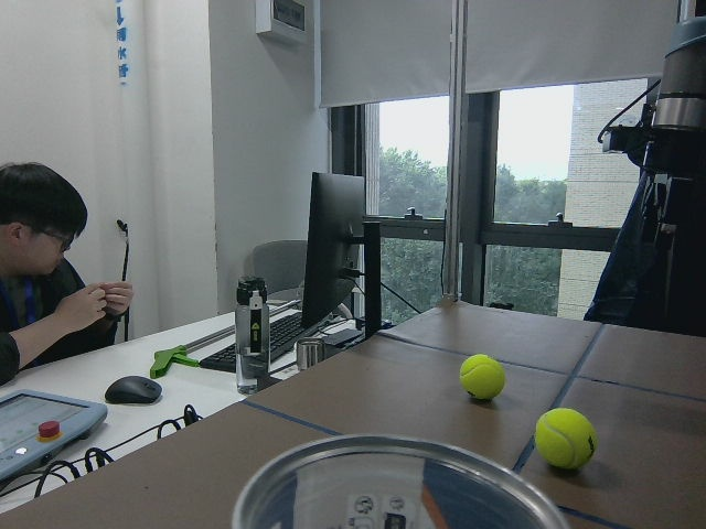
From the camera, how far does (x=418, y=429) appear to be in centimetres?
68.9

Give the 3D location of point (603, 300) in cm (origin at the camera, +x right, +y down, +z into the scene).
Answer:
(109.3, 14.4, 223.9)

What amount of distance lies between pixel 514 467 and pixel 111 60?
254.2cm

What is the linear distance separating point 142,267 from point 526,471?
2.329 m

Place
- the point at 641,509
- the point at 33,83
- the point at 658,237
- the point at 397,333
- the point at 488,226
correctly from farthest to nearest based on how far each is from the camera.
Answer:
the point at 488,226 → the point at 33,83 → the point at 397,333 → the point at 658,237 → the point at 641,509

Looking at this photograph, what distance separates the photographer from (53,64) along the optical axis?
2299 millimetres

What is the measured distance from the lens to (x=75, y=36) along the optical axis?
236.7cm

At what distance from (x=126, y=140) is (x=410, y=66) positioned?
4.725 ft

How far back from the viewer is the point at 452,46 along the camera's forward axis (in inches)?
50.93

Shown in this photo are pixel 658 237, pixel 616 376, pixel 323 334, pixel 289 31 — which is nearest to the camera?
pixel 658 237

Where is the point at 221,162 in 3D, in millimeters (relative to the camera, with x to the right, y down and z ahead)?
(-602, -478, 2334)

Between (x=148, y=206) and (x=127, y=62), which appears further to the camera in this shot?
(x=148, y=206)

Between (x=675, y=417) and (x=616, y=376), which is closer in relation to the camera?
(x=675, y=417)

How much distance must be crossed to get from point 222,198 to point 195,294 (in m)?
0.484

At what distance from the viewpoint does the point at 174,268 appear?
8.230ft

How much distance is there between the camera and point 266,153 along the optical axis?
101.45 inches

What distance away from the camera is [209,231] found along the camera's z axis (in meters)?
2.361

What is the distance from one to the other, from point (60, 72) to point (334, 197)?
6.285 ft

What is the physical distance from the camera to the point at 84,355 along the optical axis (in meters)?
1.251

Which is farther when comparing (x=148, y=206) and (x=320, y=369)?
(x=148, y=206)

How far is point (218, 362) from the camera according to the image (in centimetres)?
118.5

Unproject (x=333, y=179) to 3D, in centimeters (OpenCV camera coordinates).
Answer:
(-4.3, -19.1, 110.7)

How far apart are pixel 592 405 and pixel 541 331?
38.9 centimetres
